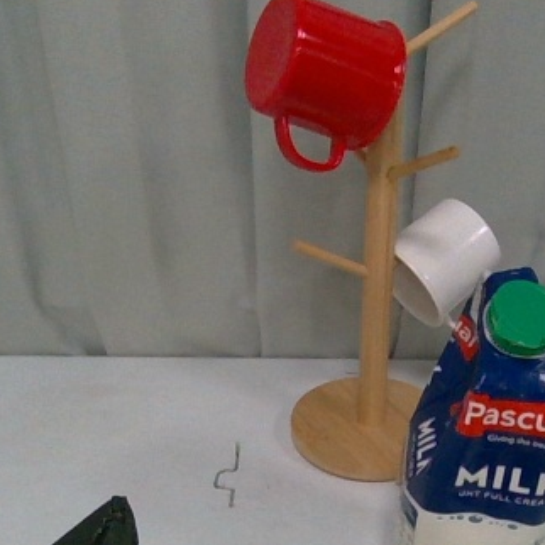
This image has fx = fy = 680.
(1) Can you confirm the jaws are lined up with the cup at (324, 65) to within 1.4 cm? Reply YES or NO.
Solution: NO.
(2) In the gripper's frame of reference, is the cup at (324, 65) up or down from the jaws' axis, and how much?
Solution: 2.9 cm up.
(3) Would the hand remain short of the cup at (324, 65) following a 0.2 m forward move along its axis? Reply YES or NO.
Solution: YES.
